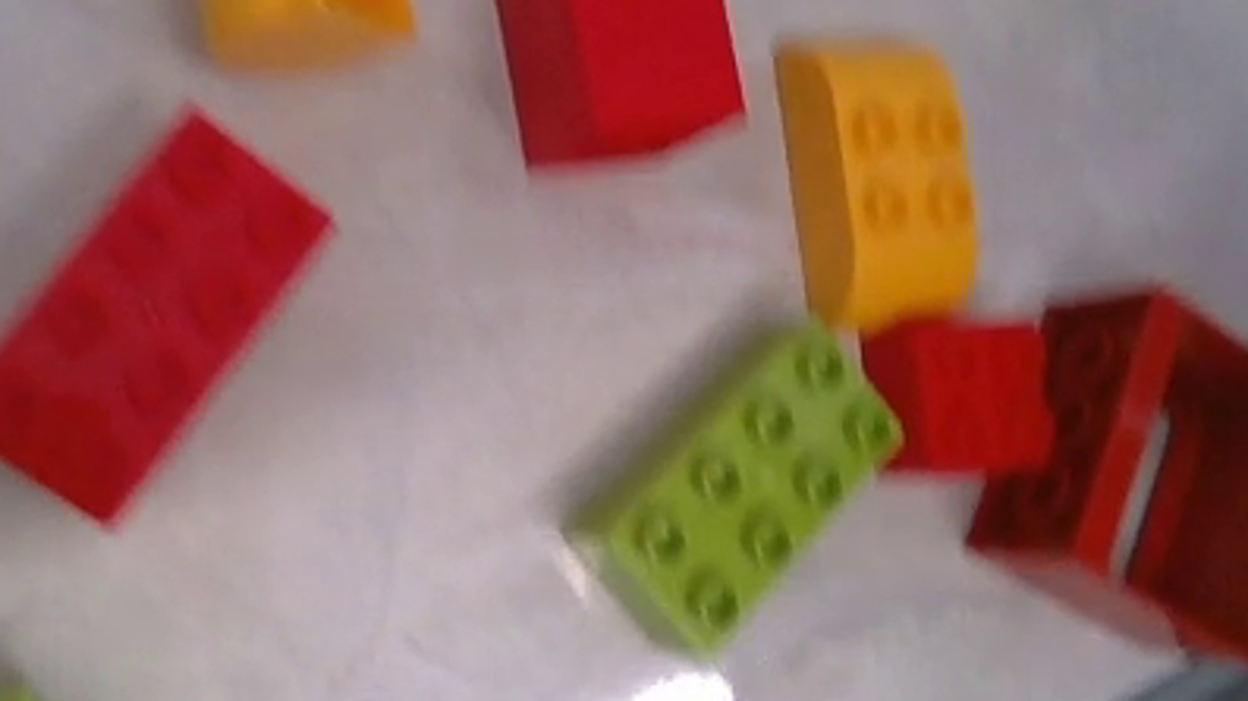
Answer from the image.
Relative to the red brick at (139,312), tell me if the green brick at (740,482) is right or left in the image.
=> right
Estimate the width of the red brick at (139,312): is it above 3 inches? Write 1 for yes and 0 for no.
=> 0
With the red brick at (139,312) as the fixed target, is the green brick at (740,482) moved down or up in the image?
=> up
